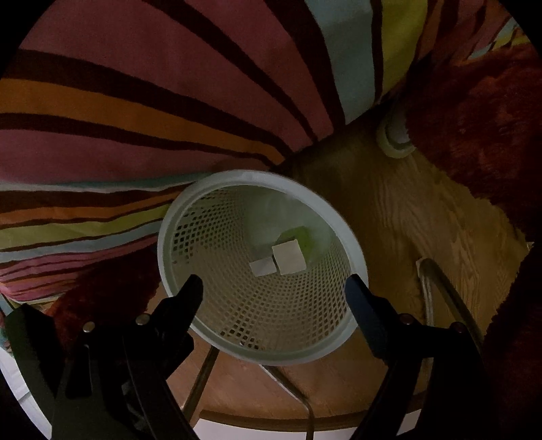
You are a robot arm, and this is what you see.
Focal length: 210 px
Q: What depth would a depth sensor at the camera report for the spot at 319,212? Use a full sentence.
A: From where the picture was taken, the spot at 319,212 is about 6.8 inches away.
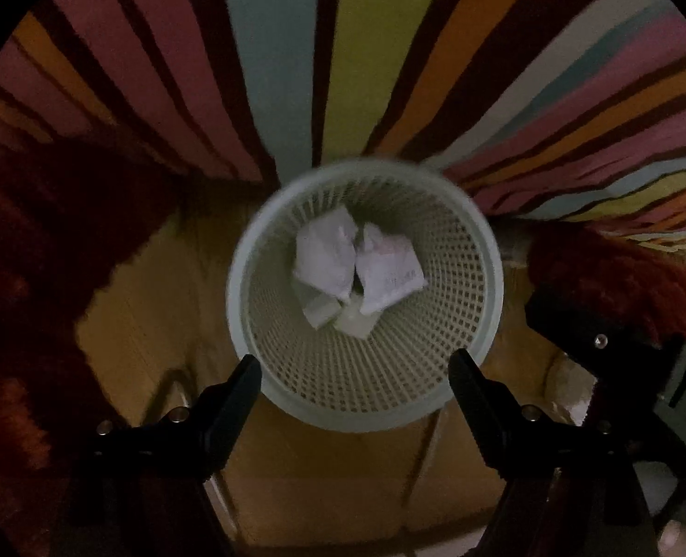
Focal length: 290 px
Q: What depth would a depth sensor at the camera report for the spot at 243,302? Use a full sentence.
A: From where the picture was taken, the spot at 243,302 is about 8.9 inches away.
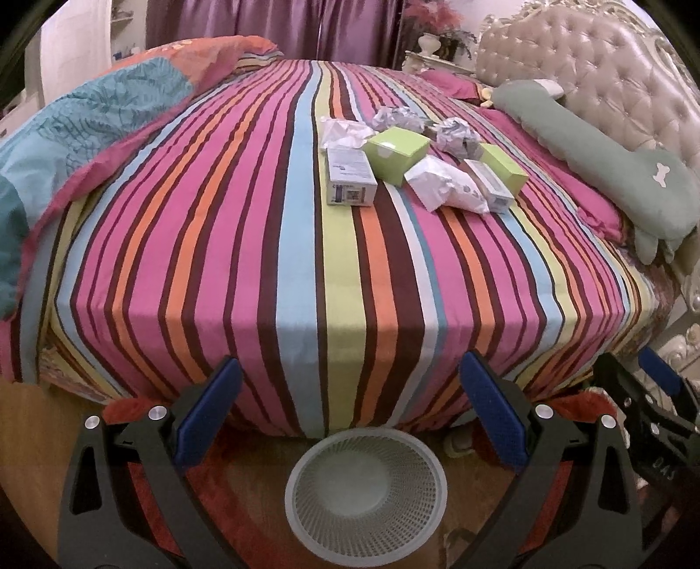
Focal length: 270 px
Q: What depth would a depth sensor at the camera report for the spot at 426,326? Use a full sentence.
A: From where the picture was taken, the spot at 426,326 is about 8.4 inches away.
